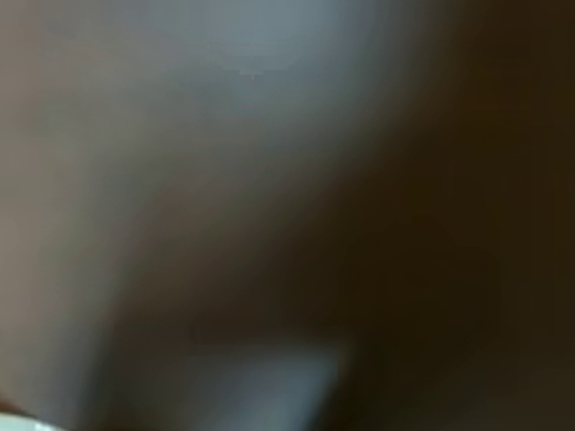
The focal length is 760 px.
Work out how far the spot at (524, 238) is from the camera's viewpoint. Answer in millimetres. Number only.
72
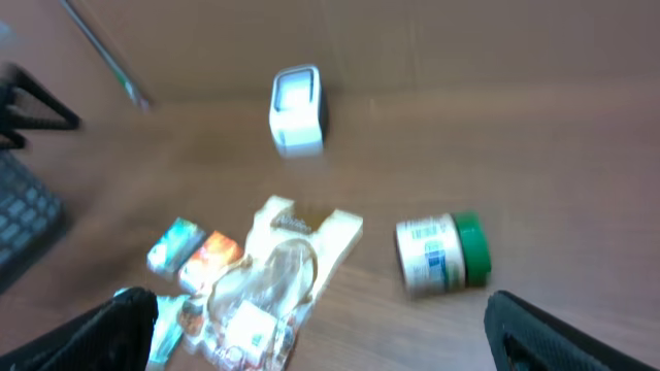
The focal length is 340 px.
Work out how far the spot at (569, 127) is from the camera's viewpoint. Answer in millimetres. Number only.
451
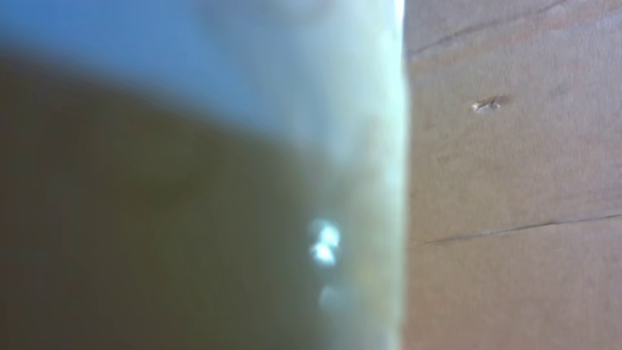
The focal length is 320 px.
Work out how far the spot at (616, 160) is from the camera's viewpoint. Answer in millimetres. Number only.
189
